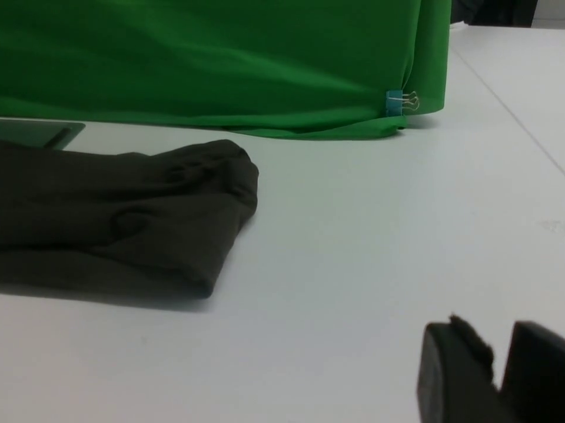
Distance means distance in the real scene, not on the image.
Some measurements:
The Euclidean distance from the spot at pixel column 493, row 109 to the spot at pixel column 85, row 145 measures 57 cm.
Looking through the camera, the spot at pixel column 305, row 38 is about 65 cm away.
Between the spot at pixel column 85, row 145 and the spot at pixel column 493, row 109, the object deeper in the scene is the spot at pixel column 493, row 109.
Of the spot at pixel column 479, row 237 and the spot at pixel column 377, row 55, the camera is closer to the spot at pixel column 479, row 237.
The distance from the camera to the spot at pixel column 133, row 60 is 66 cm.
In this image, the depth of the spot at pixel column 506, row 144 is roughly 68 cm.
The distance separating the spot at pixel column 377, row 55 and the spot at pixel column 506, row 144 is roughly 20 cm.
